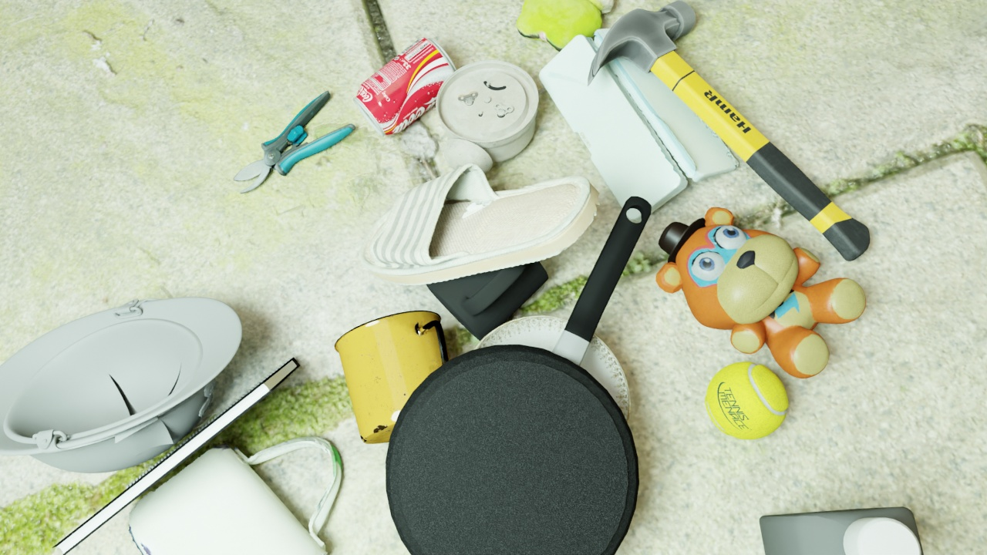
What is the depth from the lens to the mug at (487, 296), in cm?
65.0
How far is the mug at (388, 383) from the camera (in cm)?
63.2
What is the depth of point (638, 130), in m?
0.683
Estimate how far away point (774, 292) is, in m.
0.577
